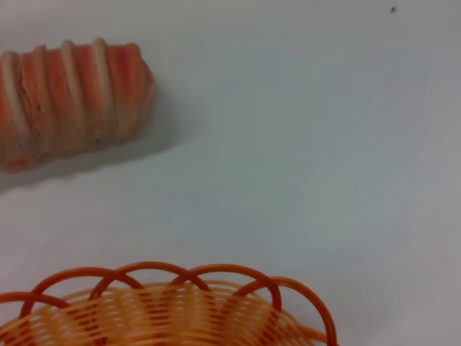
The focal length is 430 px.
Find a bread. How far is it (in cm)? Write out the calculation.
Position in the image: (68, 94)
Edges: (63, 43), (82, 152)
Apparent span = sqrt((82 - 63)**2 + (152 - 43)**2) = 111 px
Physical span ~ 6.1 cm
Distance = focal length * physical span / apparent span = 430 * 6.1 / 111 = 23.6 cm
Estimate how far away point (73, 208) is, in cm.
24.0
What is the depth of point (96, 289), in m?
0.18
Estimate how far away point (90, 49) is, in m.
0.24
